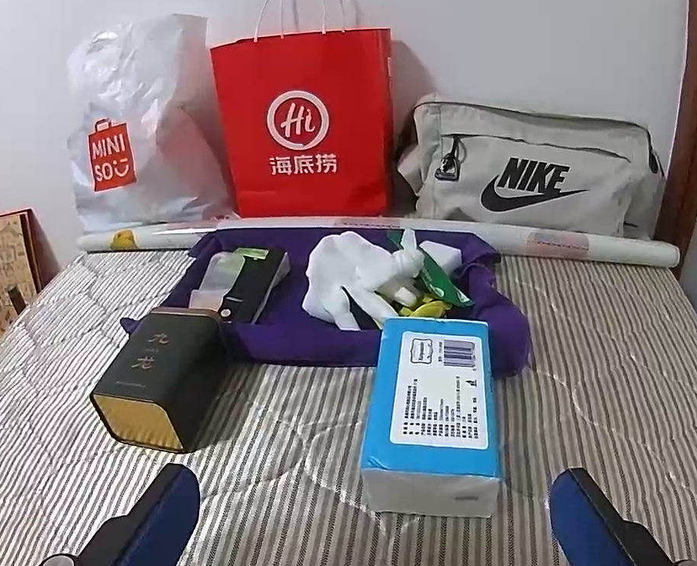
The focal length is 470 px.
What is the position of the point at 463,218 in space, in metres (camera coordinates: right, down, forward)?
(0.151, -0.087, 0.612)

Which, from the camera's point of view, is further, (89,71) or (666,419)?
(89,71)

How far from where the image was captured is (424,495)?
28.2 centimetres

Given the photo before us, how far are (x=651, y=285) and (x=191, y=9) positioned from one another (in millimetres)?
788

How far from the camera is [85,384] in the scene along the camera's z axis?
44.1 cm

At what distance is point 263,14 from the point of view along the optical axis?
0.64m

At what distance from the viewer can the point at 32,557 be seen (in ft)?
0.89

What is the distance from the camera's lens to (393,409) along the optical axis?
1.025ft

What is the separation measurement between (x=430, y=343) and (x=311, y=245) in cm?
27.2

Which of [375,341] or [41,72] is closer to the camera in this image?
[375,341]

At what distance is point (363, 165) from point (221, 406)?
0.38 metres

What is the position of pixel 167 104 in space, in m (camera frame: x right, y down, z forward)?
(-0.249, -0.250, 0.589)

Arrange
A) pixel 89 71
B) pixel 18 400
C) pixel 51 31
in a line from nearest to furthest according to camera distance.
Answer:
pixel 18 400
pixel 89 71
pixel 51 31

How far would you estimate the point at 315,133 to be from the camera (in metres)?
0.62

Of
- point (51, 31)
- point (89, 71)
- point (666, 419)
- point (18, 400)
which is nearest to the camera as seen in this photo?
point (666, 419)

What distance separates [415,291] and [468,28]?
44.2 cm

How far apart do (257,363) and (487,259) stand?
0.943 ft

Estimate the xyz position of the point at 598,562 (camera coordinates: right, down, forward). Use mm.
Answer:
(52, 57, 76)

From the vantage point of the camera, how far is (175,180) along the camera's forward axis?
63.8cm

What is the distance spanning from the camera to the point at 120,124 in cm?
58.9

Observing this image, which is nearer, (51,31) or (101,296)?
(101,296)

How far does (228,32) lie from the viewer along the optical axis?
0.66m

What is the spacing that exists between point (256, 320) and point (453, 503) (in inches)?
11.28
